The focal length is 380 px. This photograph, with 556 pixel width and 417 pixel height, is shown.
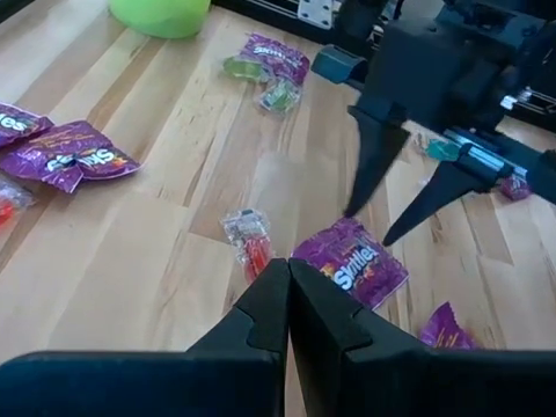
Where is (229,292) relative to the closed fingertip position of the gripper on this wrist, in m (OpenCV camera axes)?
(-0.037, 0.037, 0.144)

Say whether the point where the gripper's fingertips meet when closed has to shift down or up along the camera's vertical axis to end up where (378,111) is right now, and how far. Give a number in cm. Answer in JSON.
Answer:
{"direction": "up", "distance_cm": 8.0}

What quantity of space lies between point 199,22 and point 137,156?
0.22 metres

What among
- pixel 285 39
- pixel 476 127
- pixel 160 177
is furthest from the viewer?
pixel 285 39

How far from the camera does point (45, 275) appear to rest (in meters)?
0.22

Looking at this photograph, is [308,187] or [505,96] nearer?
[505,96]

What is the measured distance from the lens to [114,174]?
0.27 metres

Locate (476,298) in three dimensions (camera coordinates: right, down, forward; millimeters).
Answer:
(168, 76, 326)

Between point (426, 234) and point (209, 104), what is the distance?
0.797 feet

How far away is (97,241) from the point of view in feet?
0.80

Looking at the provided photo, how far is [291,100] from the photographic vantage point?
1.375 feet

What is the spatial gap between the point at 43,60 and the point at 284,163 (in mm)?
243

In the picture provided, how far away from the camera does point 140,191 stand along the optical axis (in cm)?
28.0

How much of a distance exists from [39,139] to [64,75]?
95 mm

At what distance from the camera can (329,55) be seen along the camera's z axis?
25.4cm

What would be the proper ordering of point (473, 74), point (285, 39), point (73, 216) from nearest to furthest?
point (473, 74), point (73, 216), point (285, 39)

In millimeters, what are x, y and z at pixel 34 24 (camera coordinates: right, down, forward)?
(-244, -184, 360)

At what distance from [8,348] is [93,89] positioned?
0.23 meters

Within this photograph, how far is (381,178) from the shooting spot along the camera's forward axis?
0.897ft

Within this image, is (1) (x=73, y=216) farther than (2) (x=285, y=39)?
No

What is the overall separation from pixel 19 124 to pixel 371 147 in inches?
10.29

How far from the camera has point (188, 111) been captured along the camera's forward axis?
0.35 metres

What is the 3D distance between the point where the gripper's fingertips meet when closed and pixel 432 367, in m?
0.07

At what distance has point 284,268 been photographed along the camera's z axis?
0.10m

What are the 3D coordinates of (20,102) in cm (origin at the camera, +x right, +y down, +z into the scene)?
(-21.1, -8.7, 29.4)

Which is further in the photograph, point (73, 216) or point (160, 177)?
point (160, 177)

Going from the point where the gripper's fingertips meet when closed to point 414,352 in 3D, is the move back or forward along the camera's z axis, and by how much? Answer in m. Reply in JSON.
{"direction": "back", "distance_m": 0.069}
